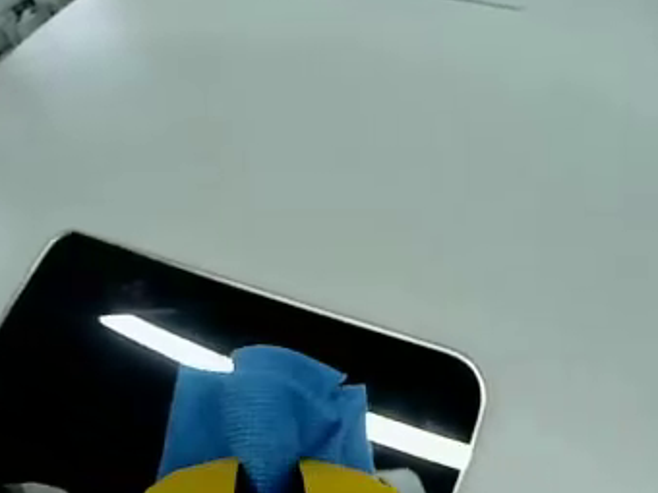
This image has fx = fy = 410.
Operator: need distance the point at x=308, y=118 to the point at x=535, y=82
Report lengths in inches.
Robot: 6.1 inches
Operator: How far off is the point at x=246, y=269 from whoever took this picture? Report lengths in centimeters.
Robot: 17.4 centimeters
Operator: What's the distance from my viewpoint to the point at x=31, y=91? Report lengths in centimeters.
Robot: 34.8 centimeters
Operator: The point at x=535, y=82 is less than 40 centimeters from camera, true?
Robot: yes
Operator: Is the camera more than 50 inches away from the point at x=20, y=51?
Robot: no
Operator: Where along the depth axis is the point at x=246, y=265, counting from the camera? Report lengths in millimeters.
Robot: 175 millimeters
